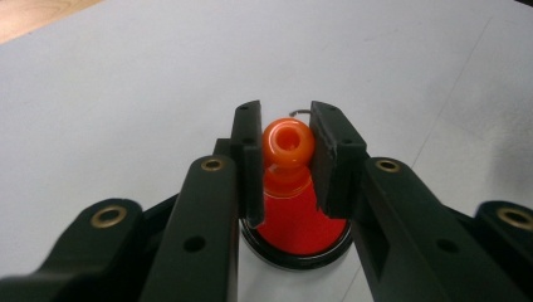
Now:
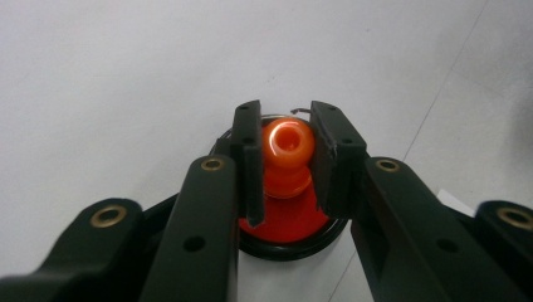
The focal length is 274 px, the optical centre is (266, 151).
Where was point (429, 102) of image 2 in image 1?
[421, 142]
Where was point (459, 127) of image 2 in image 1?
[447, 164]
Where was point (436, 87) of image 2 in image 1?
[427, 130]
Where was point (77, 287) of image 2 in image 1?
on the gripper
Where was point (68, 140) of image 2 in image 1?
[121, 163]
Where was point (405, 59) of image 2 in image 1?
[400, 106]
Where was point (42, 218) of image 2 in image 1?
hidden
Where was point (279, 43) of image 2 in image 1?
[295, 89]
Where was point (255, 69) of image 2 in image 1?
[275, 110]
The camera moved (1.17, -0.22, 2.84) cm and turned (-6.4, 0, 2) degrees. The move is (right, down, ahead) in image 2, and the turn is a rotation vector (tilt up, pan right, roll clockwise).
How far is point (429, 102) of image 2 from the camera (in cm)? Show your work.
Same point in image 1: (421, 142)
Lens distortion: small
Without the rotation = (421, 142) rotated by (6.4, 0, -2) degrees = (422, 106)
Shift in x = 422 − 429 = -7 px, too small to triangulate
Estimated depth ≈ 16.4 cm
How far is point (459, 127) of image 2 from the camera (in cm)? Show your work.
Same point in image 1: (447, 164)
Lens distortion: small
Without the rotation = (447, 164) rotated by (6.4, 0, -2) degrees = (447, 127)
Shift in x = 447 − 459 = -12 px
Pixels from centre = 447 − 266 = 181 px
Depth = (focal length × move right − pixels from centre × move ahead) ÷ shift = (274 × 1.17 − 181 × 2.84) ÷ (-12) = (320.58 − 514.04) ÷ (-12) = -193.46 ÷ (-12) = 16.1 cm
